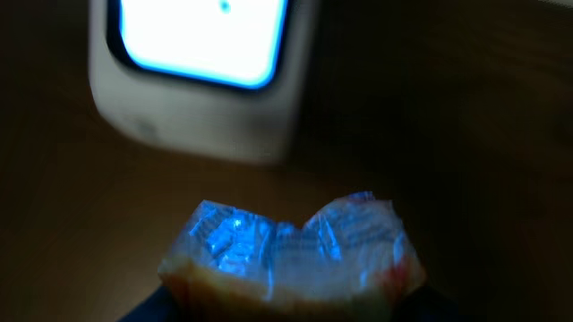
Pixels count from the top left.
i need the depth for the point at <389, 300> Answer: Approx. 67 mm
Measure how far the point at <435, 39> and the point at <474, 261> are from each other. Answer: Approx. 166 mm
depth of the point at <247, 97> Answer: Approx. 131 mm
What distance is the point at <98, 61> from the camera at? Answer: Approx. 122 mm
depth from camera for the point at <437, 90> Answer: Approx. 212 mm
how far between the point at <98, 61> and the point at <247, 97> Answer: Approx. 65 mm
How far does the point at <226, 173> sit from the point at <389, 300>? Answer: Approx. 141 mm
